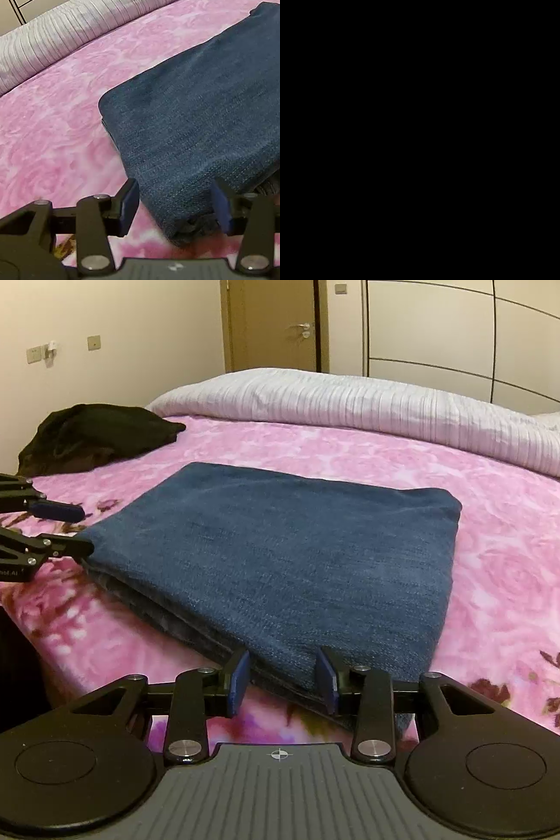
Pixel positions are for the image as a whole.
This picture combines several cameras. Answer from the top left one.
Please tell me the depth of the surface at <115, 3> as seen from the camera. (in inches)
It's about 30.6 inches away.

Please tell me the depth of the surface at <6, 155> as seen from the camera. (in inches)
It's about 17.7 inches away.

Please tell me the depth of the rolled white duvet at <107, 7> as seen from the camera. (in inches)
It's about 30.6 inches away.

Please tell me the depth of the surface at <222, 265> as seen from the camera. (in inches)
It's about 2.4 inches away.

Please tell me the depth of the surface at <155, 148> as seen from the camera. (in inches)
It's about 8.5 inches away.

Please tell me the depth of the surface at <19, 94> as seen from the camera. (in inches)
It's about 28.4 inches away.

